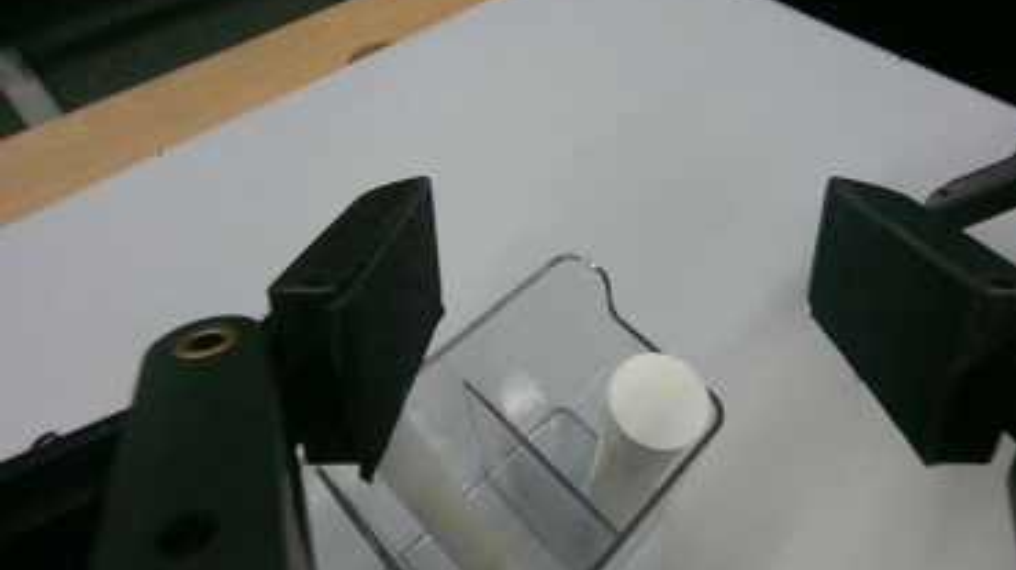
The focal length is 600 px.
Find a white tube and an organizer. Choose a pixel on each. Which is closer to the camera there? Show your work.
White tube: pixel (659, 411), depth ~ 15.5 cm
Organizer: pixel (499, 378), depth ~ 18.1 cm
Depths: 15.5 < 18.1
Closer to the camera: white tube
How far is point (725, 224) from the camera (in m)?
0.316
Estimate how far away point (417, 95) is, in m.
0.367
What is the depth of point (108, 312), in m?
0.265
